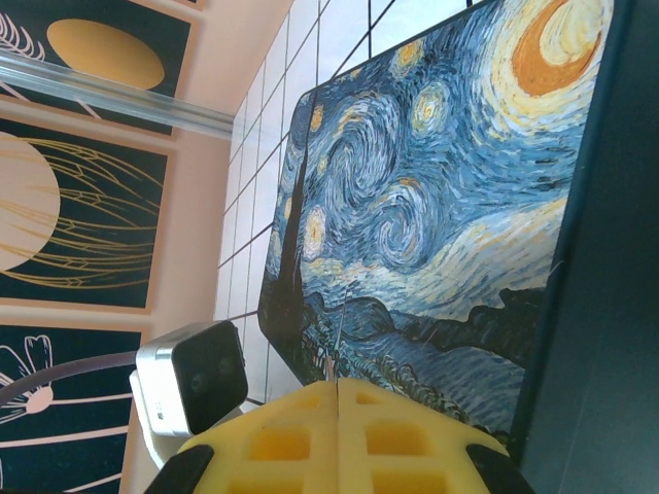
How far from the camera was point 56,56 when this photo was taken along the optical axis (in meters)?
0.698

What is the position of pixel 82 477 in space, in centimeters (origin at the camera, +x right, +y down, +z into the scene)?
(-39.2, 35.9, 64.0)

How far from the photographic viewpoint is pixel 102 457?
65.7 centimetres

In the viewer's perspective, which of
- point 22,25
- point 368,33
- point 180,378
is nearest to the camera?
point 180,378

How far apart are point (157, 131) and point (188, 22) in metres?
0.259

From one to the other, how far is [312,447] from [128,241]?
779mm

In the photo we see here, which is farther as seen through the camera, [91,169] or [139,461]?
[91,169]

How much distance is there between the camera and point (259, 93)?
630mm

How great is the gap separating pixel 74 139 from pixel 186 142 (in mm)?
200

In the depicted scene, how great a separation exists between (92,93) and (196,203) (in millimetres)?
274

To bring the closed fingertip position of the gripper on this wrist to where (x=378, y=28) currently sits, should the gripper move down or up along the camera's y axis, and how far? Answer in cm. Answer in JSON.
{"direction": "up", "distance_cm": 20.4}

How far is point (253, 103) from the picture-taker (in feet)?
2.157

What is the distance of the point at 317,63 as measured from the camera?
1.361 ft

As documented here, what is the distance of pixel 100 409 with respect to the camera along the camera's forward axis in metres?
0.670

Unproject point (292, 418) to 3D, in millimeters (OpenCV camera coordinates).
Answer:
(-6, 30, 72)

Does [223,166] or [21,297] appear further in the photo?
[223,166]

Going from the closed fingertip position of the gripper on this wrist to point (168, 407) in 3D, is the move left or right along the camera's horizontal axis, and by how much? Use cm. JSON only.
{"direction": "left", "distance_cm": 7.2}

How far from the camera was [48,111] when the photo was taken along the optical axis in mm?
732

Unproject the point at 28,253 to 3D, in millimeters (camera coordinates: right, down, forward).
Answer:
(-505, 4, 676)

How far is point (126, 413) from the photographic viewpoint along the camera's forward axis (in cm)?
68.4

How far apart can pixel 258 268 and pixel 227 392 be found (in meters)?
0.311

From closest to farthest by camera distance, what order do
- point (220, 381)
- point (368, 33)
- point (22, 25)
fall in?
point (220, 381)
point (368, 33)
point (22, 25)

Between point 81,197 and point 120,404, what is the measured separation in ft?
1.227

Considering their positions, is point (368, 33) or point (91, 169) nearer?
point (368, 33)

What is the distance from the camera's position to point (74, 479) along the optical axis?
0.635 meters

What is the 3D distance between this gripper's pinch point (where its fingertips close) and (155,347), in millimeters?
117

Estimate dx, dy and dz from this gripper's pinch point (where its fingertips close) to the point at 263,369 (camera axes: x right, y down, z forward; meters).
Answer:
(-0.073, 0.093, 0.343)
